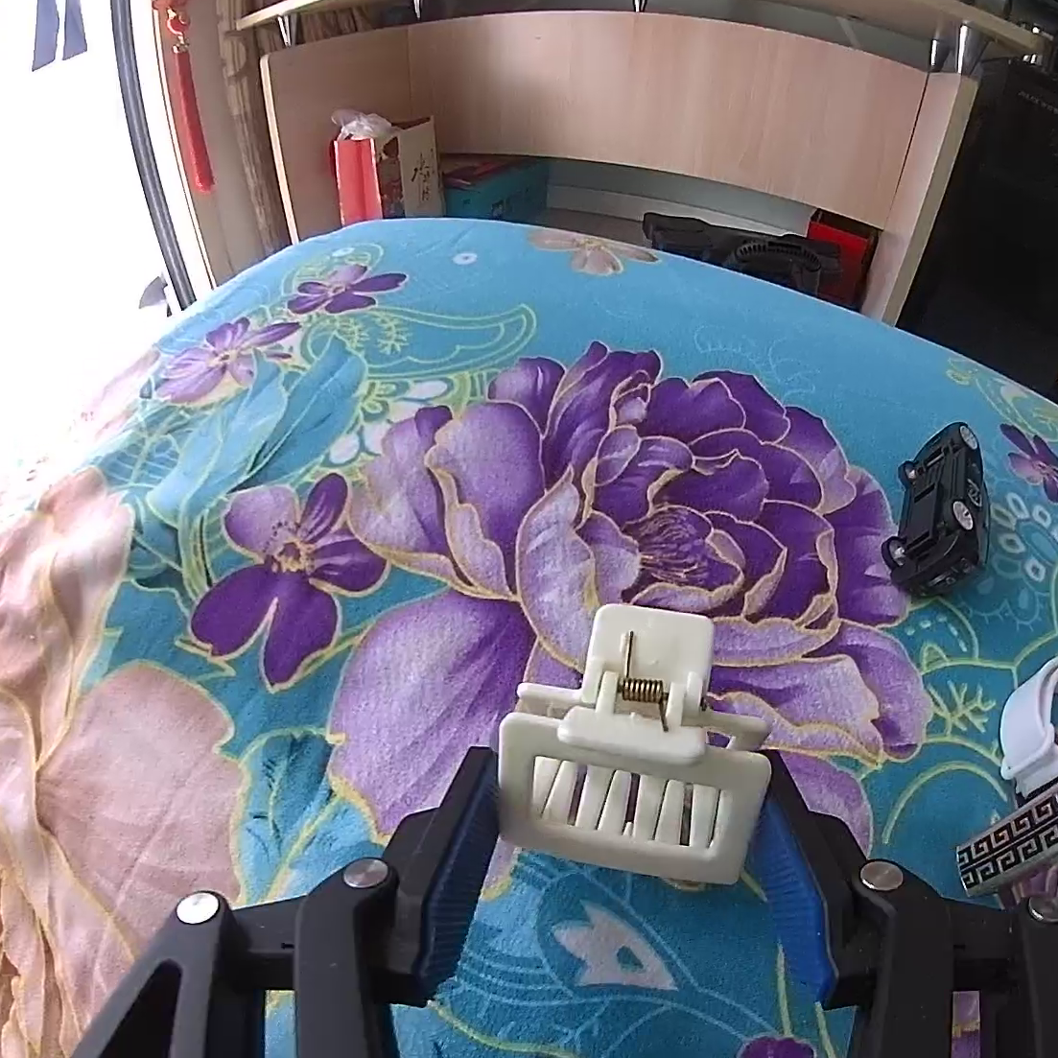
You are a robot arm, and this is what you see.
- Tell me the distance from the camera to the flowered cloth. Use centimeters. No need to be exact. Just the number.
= 18
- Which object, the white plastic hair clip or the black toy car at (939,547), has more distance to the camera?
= black toy car
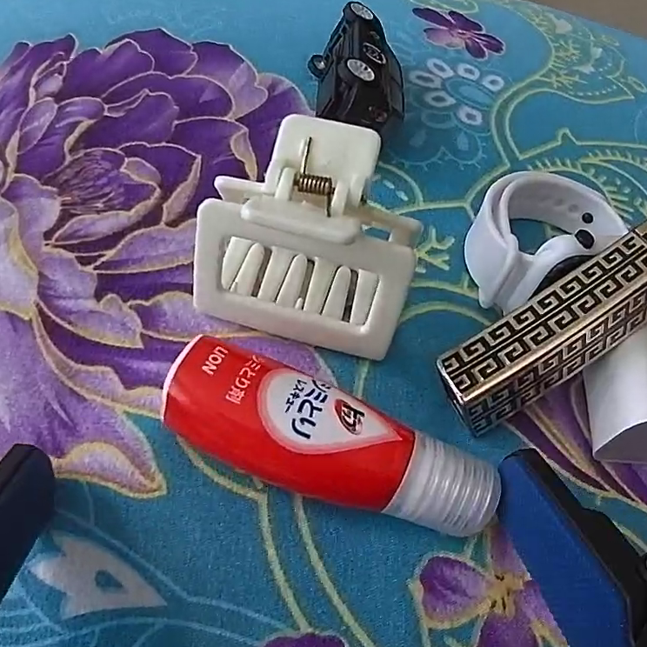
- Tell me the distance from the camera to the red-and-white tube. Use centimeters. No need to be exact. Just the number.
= 11
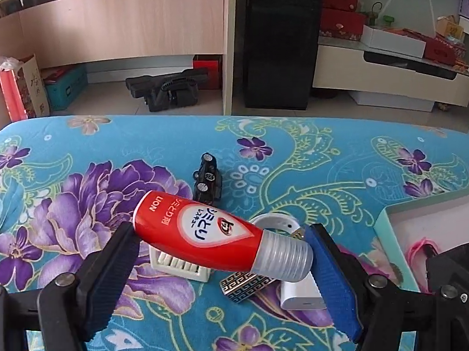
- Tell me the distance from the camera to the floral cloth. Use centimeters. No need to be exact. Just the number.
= 28
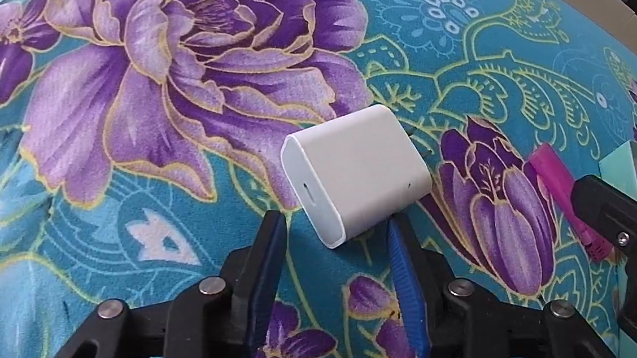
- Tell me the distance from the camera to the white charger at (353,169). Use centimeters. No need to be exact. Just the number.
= 12
